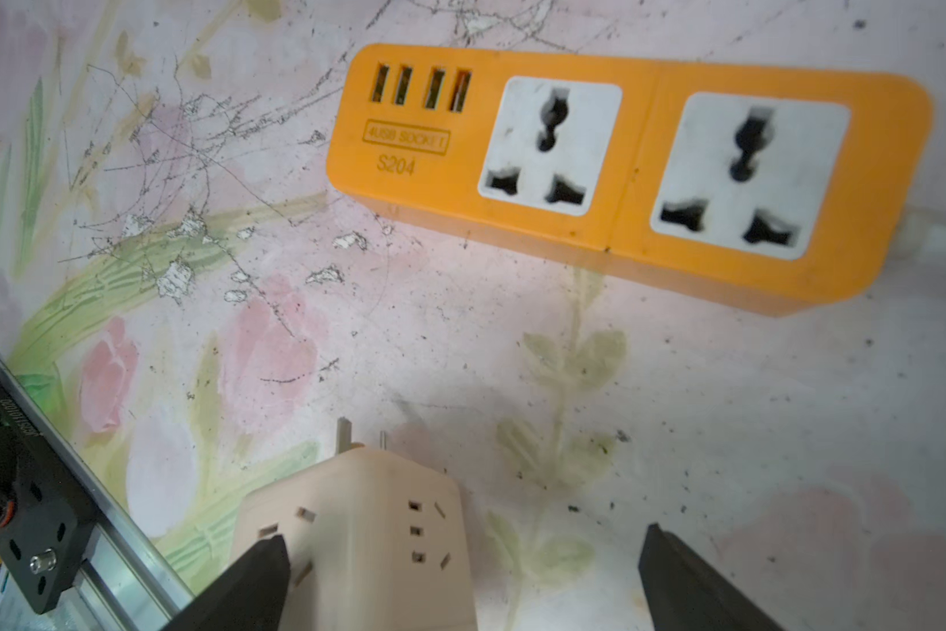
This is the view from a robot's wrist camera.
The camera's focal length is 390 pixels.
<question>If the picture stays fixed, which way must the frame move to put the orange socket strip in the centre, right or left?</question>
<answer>right</answer>
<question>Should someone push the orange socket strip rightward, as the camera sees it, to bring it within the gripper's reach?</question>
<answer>no</answer>
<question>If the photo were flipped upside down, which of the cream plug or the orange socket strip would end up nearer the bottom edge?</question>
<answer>the orange socket strip</answer>
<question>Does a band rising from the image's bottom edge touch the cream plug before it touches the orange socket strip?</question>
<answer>yes</answer>
